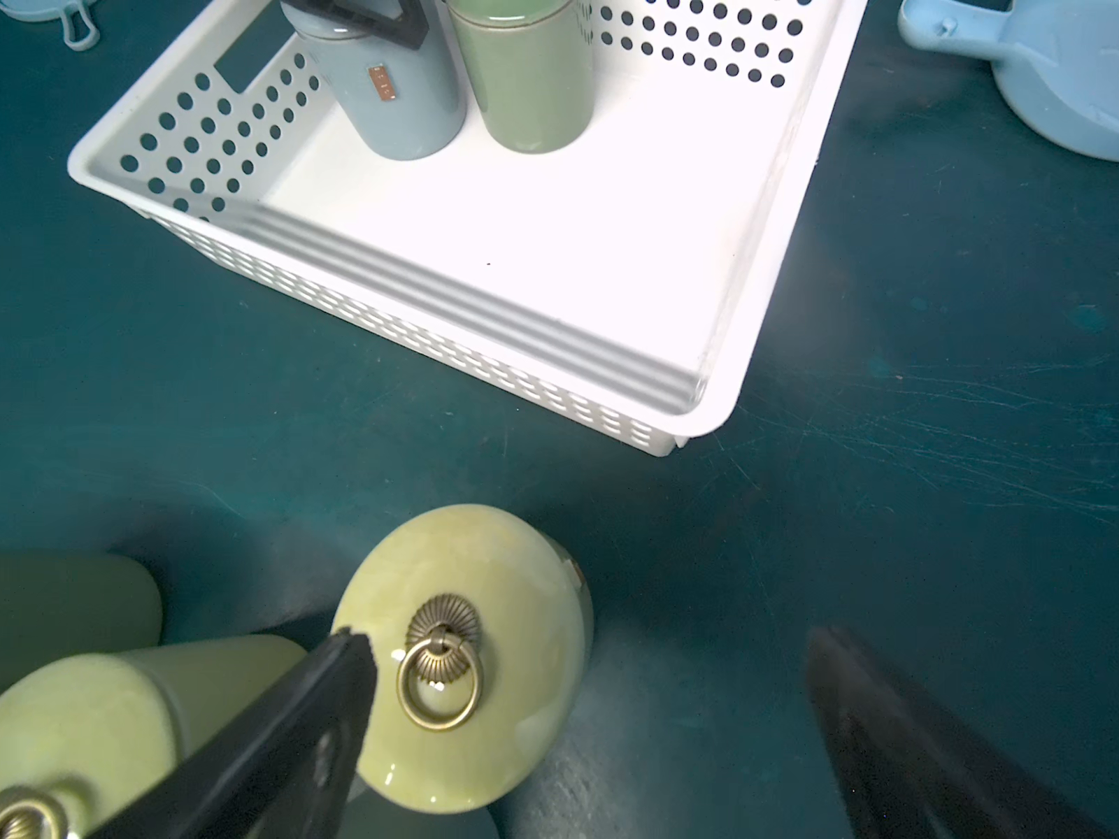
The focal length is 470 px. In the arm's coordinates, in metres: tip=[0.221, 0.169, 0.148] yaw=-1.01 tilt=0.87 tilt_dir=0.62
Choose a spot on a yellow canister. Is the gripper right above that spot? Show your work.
Yellow canister: at (466, 598)
Going straight down, the gripper lands at: (601, 638)
Error right in the image: about -0.040 m
Error up in the image: about 0.014 m
Image right, in the arm's axes = (cos(yaw), sin(yaw)) = (cos(-1.01), sin(-1.01)) = (0.532, -0.847)
Image up, in the arm's axes = (-sin(yaw), cos(yaw)) = (0.847, 0.532)
Move = error right * image right + error up * image up = -0.040 * (0.532, -0.847) + 0.014 * (0.847, 0.532) = (-0.009, 0.041) m
New position = tip + move = (0.221, 0.169) + (-0.009, 0.041) = (0.212, 0.210) m
Length of the move = sqrt((-0.009)^2 + 0.041^2) = 0.042 m
Lined up (within 0.02 m)? 0.042 >= 0.02, so no
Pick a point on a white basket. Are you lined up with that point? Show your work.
White basket: at (574, 272)
Going straight down, the gripper lands at: (601, 638)
Error right in the image: about -0.015 m
Error up in the image: about 0.194 m
Image right, in the arm's axes = (cos(yaw), sin(yaw)) = (cos(-1.01), sin(-1.01)) = (0.532, -0.847)
Image up, in the arm's axes = (-sin(yaw), cos(yaw)) = (0.847, 0.532)
Move = error right * image right + error up * image up = -0.015 * (0.532, -0.847) + 0.194 * (0.847, 0.532) = (0.156, 0.116) m
New position = tip + move = (0.221, 0.169) + (0.156, 0.116) = (0.377, 0.285) m
Length of the move = sqrt(0.156^2 + 0.116^2) = 0.194 m
Lined up (within 0.02 m)? 0.194 >= 0.02, so no
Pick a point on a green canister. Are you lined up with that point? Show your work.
Green canister: at (522, 39)
Going straight down, the gripper lands at: (601, 638)
Error right in the image: about -0.037 m
Error up in the image: about 0.275 m
Image right, in the arm's axes = (cos(yaw), sin(yaw)) = (cos(-1.01), sin(-1.01)) = (0.532, -0.847)
Image up, in the arm's axes = (-sin(yaw), cos(yaw)) = (0.847, 0.532)
Move = error right * image right + error up * image up = -0.037 * (0.532, -0.847) + 0.275 * (0.847, 0.532) = (0.213, 0.178) m
New position = tip + move = (0.221, 0.169) + (0.213, 0.178) = (0.434, 0.347) m
Length of the move = sqrt(0.213^2 + 0.178^2) = 0.278 m
Lined up (within 0.02 m)? 0.278 >= 0.02, so no
